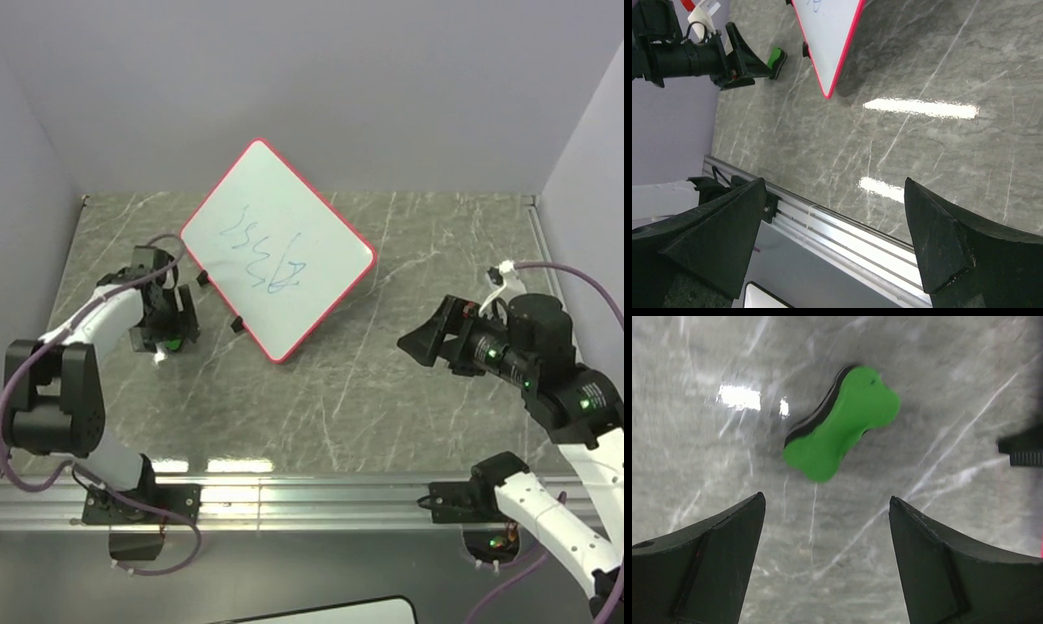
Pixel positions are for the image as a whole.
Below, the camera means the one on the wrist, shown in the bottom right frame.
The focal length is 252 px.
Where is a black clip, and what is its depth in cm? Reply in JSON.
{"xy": [1022, 449], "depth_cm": 15.3}
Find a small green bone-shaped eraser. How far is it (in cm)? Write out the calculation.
Location: (844, 421)
Edges: (794, 467), (880, 380)
Size in pixels = √((880 − 794)² + (467 − 380)²) = 122 px
Physical size ≈ 7.1 cm
Distance from the camera = focal length × physical size / size in pixels = 252 × 7.1 / 122 = 14.7 cm
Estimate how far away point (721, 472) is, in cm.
17.7
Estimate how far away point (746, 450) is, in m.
0.170
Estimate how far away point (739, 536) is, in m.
0.111
